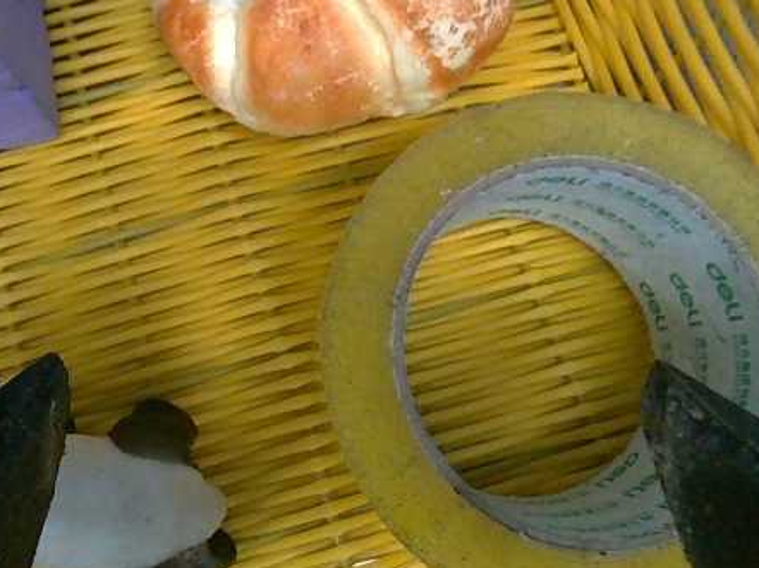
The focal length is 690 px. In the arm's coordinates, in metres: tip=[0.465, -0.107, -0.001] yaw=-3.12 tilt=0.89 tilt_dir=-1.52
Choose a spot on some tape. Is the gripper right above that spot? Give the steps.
Tape: at (723, 263)
Spot straight below the gripper: (337, 417)
Gap right in the picture ≈ 0.086 m
Gap up in the picture ≈ 0.035 m
Picture right, in the arm's axes = (cos(yaw), sin(yaw)) = (cos(-3.12), sin(-3.12)) = (-1.000, -0.022)
Picture up, in the arm's axes = (-sin(yaw), cos(yaw)) = (0.022, -1.000)
Move = gap right * picture right + gap up * picture up = 0.086 * (-1.000, -0.022) + 0.035 * (0.022, -1.000) = (-0.085, -0.037) m
Goal = tip + move = (0.465, -0.107) + (-0.085, -0.037) = (0.380, -0.144) m
Length of the move = sqrt((-0.085)^2 + (-0.037)^2) = 0.093 m
Lined up (within 0.02 m)? 0.093 >= 0.02, so no
